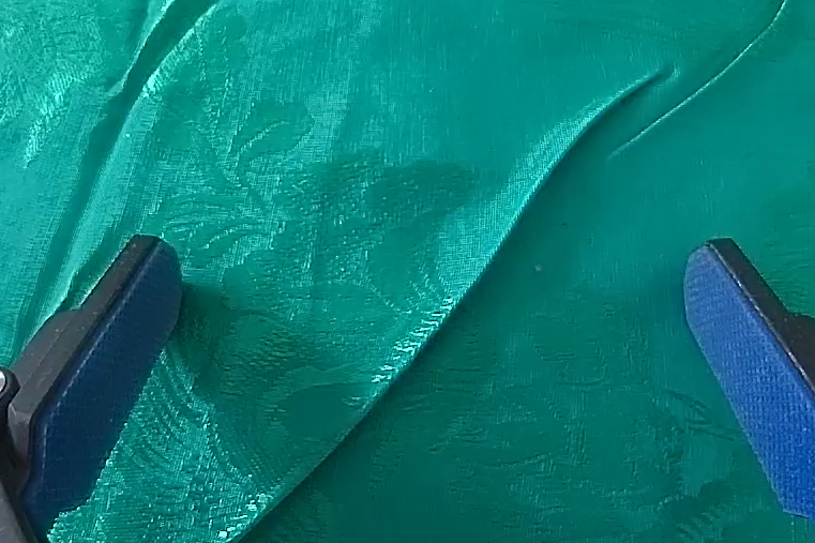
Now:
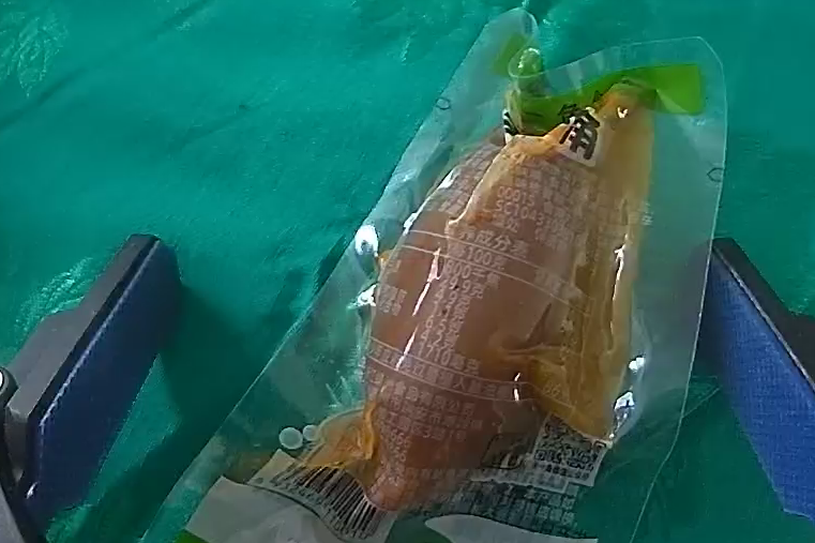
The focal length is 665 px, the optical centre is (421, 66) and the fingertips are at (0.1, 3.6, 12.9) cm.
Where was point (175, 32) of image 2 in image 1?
out of view
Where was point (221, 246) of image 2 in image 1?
out of view
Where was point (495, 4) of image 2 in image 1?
[98, 86]
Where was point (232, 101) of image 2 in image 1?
out of view
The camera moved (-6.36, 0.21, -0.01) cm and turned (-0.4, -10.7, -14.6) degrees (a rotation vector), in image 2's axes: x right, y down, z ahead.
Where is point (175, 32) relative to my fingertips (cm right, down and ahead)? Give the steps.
In image 1: out of view, so can't triangulate
Estimated depth ≈ 15.1 cm
Right of the camera ≈ -5.9 cm
Down from the camera ≈ -0.8 cm
Offset = (right, down, depth) - fingertips = (-5.9, -0.8, 15.1) - (0.1, 3.6, 12.9) = (-6.0, -4.4, 2.2) cm
Would the fingertips close on that exact spot? no
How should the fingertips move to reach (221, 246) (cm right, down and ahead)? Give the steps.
In image 1: out of view, so can't triangulate
Estimated depth ≈ 11.9 cm
Right of the camera ≈ -3.8 cm
Down from the camera ≈ 3.4 cm
Offset = (right, down, depth) - fingertips = (-3.8, 3.4, 11.9) - (0.1, 3.6, 12.9) = (-3.9, -0.2, -1.0) cm
Would the fingertips close on that exact spot? maybe
